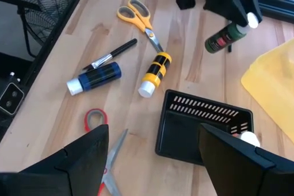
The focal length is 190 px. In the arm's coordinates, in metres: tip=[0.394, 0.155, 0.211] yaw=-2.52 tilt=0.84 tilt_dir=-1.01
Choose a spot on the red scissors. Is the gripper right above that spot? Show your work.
Red scissors: pixel (112, 156)
Where the gripper would land: (137, 176)
Error right in the image: about -0.041 m
Error up in the image: about 0.030 m
Image right, in the arm's axes = (cos(yaw), sin(yaw)) = (cos(-2.52), sin(-2.52)) = (-0.813, -0.582)
Image up, in the arm's axes = (-sin(yaw), cos(yaw)) = (0.582, -0.813)
Move = error right * image right + error up * image up = -0.041 * (-0.813, -0.582) + 0.030 * (0.582, -0.813) = (0.051, -0.001) m
New position = tip + move = (0.394, 0.155) + (0.051, -0.001) = (0.445, 0.154) m
Length of the move = sqrt(0.051^2 + (-0.001)^2) = 0.051 m
Lined up (within 0.02 m)? 0.051 >= 0.02, so no
